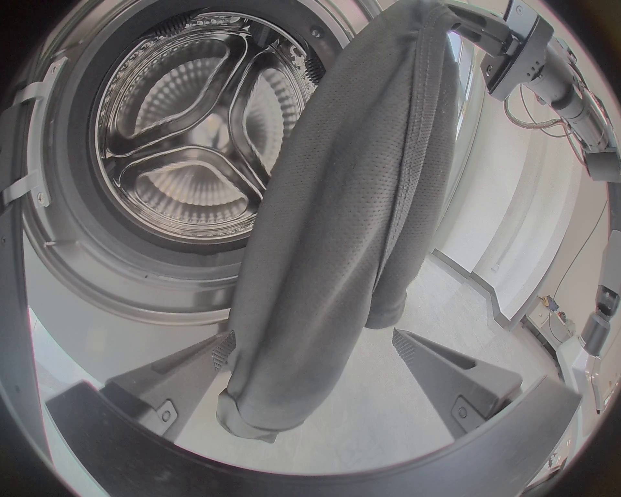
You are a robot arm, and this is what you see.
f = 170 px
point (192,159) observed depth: 0.312m.
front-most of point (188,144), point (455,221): Point (188,144).
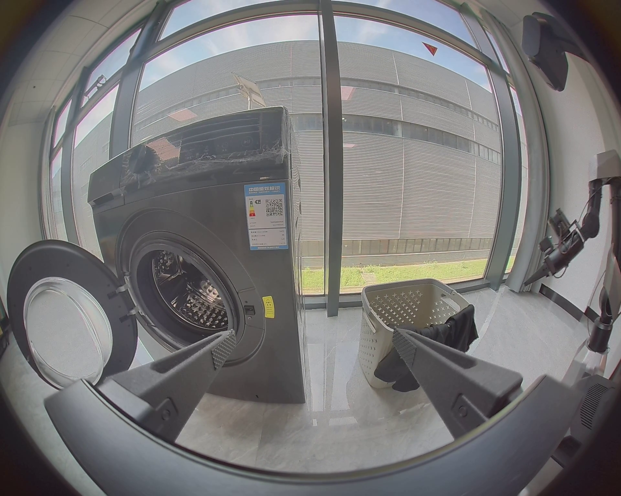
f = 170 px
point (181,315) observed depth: 0.453m.
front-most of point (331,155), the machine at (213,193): The machine at (213,193).
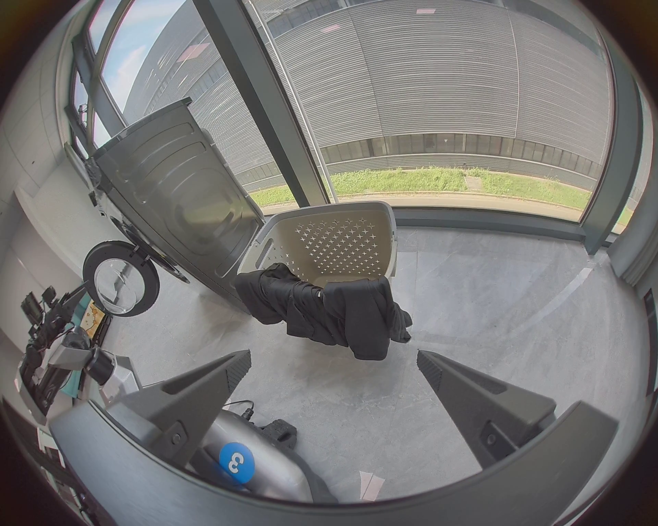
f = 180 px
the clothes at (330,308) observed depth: 0.356m.
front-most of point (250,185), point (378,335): Point (378,335).
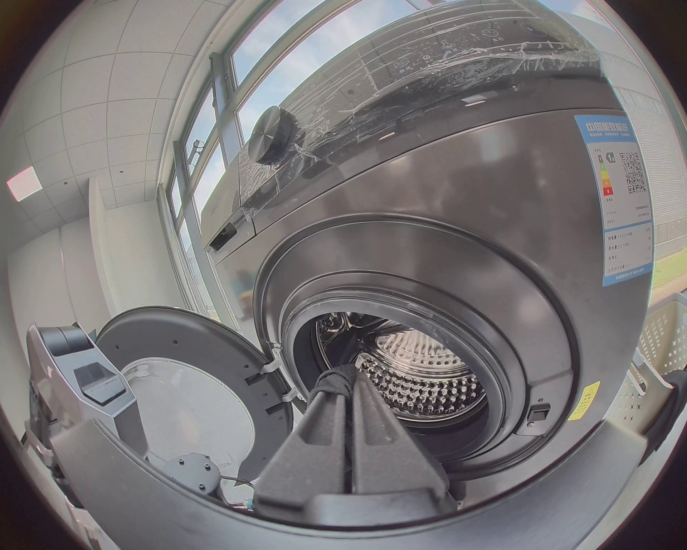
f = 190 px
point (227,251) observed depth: 0.284m.
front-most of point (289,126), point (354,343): Point (289,126).
